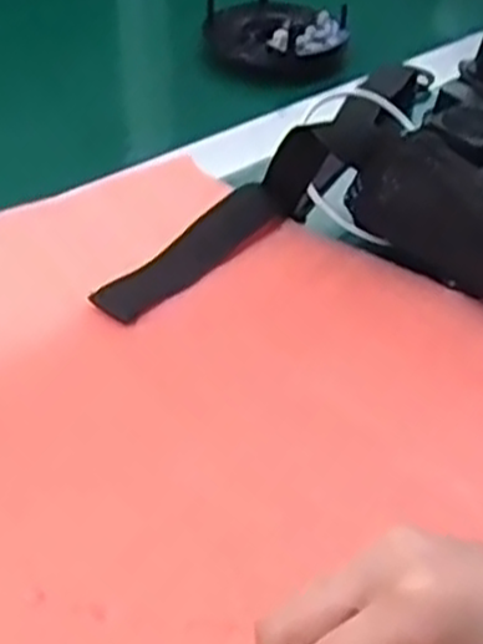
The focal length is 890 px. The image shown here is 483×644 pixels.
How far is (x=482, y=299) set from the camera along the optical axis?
1.436 ft

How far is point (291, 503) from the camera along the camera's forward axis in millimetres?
357

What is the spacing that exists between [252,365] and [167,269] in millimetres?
72

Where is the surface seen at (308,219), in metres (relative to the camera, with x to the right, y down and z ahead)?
(0.037, -0.056, 0.502)

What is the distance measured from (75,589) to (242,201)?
0.816 ft

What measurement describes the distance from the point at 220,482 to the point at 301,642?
0.355ft

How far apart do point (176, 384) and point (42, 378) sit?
0.058 m

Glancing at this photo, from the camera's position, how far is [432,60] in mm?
636

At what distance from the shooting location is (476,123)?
50.9 centimetres

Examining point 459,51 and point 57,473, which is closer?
point 57,473

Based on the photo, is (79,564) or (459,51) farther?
(459,51)

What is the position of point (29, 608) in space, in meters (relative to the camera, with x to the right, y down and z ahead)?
(-0.075, 0.102, 0.316)

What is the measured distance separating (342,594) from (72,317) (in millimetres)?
214

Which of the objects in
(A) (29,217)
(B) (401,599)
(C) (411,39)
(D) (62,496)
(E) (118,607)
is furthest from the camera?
(C) (411,39)

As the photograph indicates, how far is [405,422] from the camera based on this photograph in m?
0.388

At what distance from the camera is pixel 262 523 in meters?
0.349

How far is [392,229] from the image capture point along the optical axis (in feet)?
1.512

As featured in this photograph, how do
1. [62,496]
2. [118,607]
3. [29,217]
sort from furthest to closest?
[29,217] → [62,496] → [118,607]

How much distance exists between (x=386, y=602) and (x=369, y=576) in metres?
0.014

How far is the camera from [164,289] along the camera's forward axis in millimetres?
446

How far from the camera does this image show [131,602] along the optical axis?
0.318 m

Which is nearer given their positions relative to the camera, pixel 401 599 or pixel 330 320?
pixel 401 599

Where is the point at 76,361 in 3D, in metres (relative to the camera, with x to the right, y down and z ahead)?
(-0.073, 0.019, 0.409)
